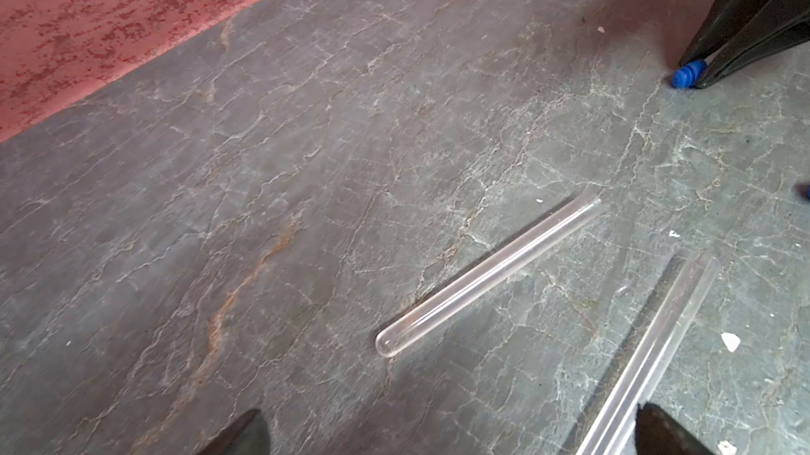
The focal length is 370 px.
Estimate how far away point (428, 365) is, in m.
0.199
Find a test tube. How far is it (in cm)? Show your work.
Pixel: (581, 210)
Opposite edges: (377, 350), (598, 198)
Apparent span = sqrt((598 - 377)^2 + (350 - 198)^2) = 268 px
Physical span: about 15.9 cm
Distance from the camera = focal length * physical span / apparent span = 370 * 15.9 / 268 = 22.0 cm
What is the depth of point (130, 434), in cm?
19.3
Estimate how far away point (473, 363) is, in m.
0.197
